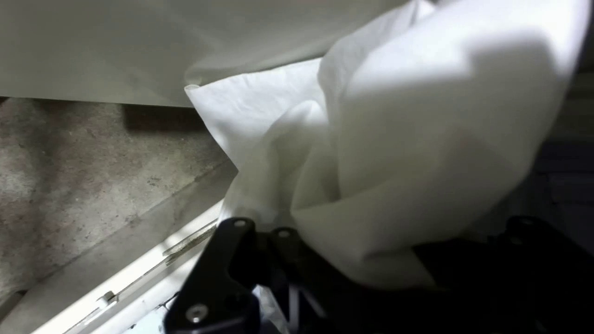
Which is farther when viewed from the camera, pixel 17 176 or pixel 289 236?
pixel 17 176

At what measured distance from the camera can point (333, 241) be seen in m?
0.108

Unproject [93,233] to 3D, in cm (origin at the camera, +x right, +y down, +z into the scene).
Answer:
(-44.6, 13.9, 73.6)

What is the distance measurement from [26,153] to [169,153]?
0.886 ft

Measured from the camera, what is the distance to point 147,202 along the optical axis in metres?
0.786

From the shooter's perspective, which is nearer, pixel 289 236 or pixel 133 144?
pixel 289 236

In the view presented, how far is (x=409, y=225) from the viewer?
4.33 inches

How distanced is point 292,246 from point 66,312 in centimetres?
35.1

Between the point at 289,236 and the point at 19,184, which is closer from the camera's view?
the point at 289,236

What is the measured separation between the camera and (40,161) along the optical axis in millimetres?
696

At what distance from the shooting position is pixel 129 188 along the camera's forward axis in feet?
2.521

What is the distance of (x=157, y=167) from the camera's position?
795 mm

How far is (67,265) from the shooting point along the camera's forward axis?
2.333 ft

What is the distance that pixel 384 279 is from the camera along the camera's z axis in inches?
3.78

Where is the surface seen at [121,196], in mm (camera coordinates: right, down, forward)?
(-397, 61, 761)

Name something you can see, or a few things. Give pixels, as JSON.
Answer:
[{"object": "bunched white cloth towel", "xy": [427, 152]}, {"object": "smooth pale panel", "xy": [116, 50]}]

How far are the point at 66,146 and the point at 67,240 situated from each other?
0.652ft

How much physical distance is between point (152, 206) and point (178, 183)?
7.9 centimetres
